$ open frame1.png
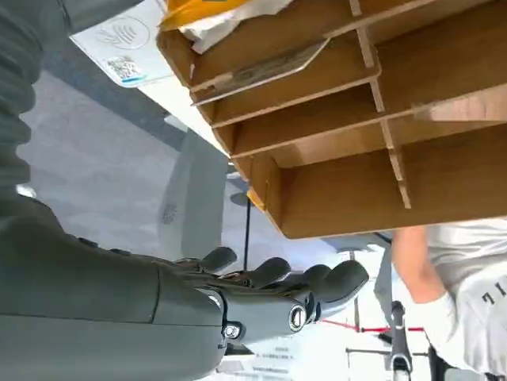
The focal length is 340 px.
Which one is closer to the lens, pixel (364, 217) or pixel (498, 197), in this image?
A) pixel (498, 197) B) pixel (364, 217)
A
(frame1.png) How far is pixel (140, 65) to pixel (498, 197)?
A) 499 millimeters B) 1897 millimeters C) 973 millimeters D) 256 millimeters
D
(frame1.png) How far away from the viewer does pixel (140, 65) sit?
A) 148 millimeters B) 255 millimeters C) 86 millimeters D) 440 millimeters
B
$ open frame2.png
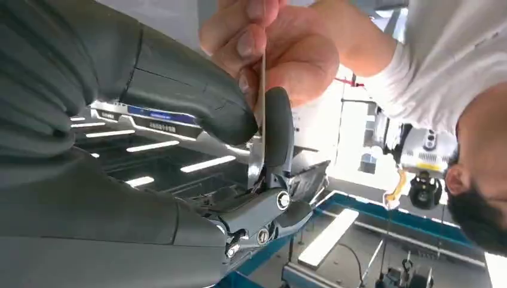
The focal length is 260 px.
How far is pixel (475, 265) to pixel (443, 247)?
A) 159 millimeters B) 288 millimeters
B
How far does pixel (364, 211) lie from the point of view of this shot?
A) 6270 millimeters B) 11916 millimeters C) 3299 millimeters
C
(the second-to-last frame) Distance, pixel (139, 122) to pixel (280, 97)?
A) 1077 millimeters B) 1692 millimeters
B
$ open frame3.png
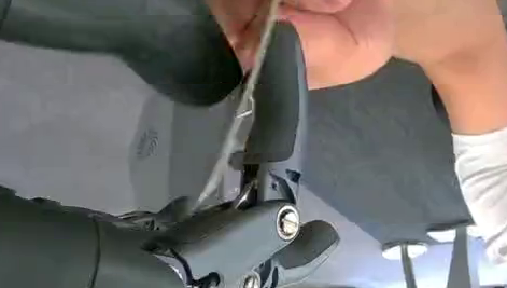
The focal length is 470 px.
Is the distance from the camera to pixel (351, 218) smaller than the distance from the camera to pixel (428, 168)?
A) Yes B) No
B
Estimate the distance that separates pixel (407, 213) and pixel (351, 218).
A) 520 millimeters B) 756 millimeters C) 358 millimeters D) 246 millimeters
C
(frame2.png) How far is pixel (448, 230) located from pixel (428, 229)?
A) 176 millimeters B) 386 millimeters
A
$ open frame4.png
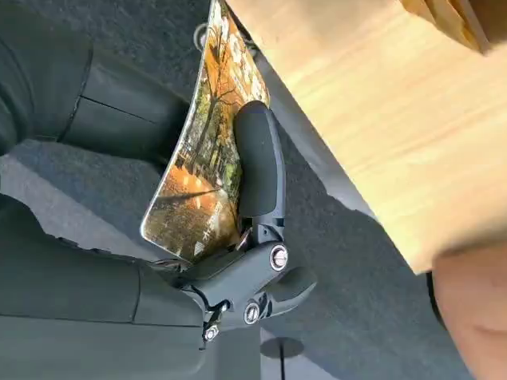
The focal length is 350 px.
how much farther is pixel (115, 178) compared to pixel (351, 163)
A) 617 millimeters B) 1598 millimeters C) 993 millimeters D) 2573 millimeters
C
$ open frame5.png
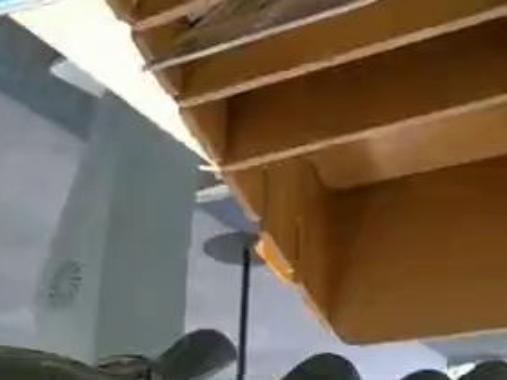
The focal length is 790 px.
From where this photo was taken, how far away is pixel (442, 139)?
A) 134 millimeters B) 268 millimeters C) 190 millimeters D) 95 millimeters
B
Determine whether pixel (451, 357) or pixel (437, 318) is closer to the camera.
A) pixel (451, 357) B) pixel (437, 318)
B
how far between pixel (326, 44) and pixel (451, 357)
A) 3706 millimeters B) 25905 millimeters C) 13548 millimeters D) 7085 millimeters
A
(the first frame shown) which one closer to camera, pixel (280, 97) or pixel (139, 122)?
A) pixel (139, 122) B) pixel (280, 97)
B
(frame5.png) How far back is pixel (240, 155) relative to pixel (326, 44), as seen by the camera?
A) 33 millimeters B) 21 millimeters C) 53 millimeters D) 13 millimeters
A
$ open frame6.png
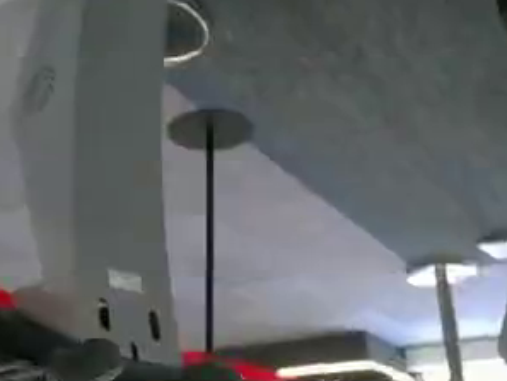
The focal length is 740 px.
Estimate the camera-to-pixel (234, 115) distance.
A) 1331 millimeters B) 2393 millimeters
B
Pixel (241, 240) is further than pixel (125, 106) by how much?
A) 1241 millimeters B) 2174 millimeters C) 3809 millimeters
B
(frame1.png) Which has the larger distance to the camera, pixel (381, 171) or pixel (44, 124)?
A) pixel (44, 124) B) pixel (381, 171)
A
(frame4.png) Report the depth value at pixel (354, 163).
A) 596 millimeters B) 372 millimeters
B
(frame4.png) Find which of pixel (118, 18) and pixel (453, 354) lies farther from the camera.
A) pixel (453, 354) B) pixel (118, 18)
A
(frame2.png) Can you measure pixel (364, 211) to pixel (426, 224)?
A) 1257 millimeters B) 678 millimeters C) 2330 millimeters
B
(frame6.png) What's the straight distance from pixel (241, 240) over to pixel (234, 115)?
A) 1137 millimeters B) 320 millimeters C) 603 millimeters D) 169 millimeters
A
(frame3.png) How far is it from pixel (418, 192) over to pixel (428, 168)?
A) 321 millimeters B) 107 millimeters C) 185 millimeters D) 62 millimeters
A
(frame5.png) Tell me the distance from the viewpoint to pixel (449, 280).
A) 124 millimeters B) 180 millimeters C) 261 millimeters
C
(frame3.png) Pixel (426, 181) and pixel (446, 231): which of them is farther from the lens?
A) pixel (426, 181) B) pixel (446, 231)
B
